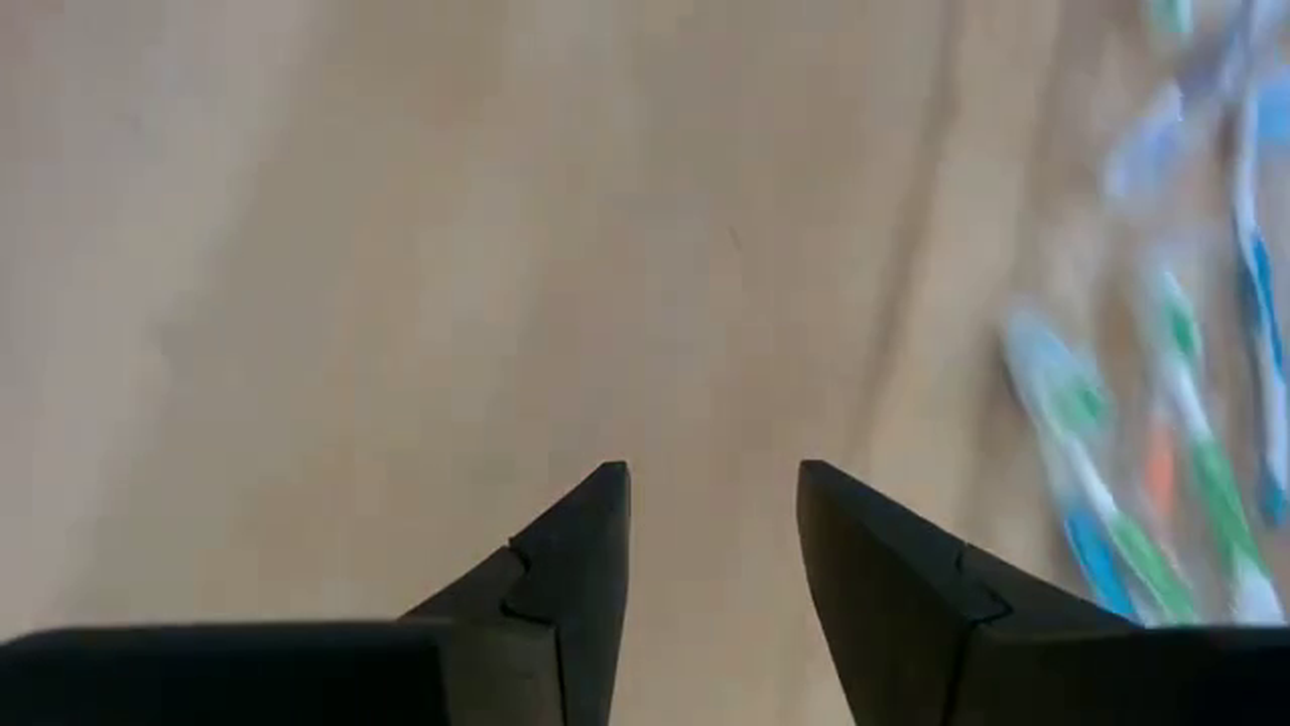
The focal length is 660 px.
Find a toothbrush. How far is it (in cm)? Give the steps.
Pixel: (1055, 376)
Edge pixels: (1022, 312), (1131, 572)
Size in the image = √((1131 − 1022)² + (572 − 312)²) = 282 px
Physical size ≈ 10.2 cm
Depth = focal length × physical size / size in the image = 660 × 10.2 / 282 = 23.9 cm
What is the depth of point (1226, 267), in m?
0.27
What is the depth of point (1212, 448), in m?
0.26
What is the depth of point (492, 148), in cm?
18.1
